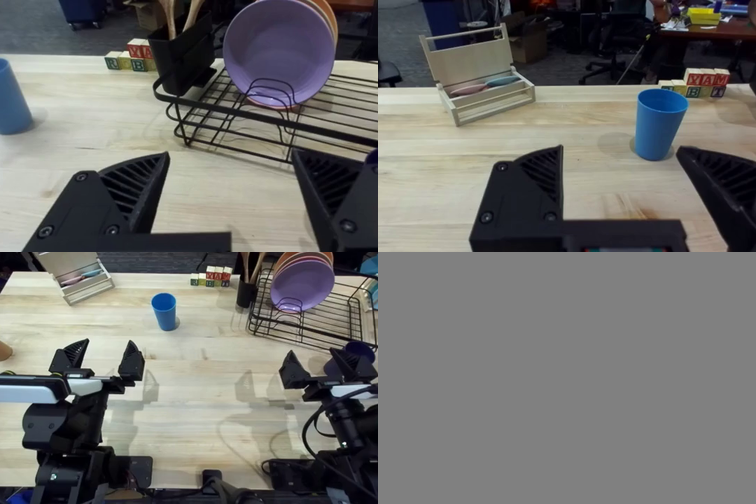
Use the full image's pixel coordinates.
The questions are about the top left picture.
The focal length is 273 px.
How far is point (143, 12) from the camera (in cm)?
293.2
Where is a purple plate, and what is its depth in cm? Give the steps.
Position in the image: (279, 51)
Edge pixels: (223, 54), (334, 54)
Apparent span = 334 - 223 = 111 px
True span: about 17.3 cm
Depth = focal length * true span / apparent span = 273 * 17.3 / 111 = 42.5 cm
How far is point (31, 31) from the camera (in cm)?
316.3
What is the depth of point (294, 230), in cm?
30.7
